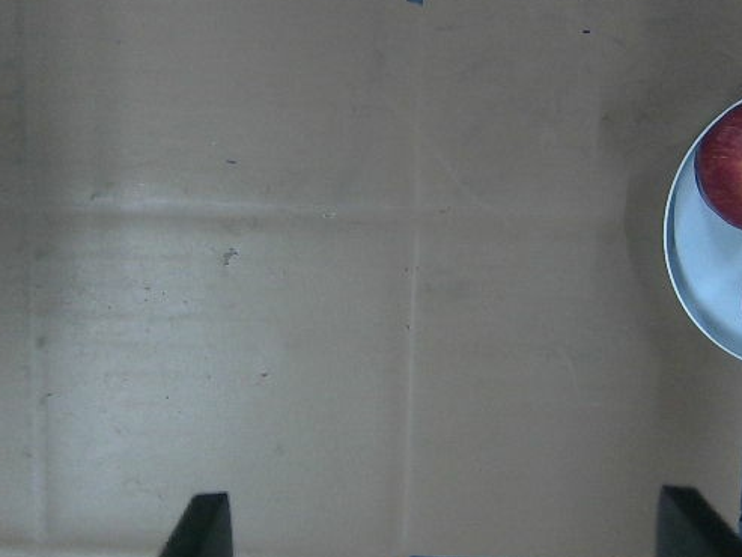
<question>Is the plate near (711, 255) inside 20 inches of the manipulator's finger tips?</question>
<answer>Yep</answer>
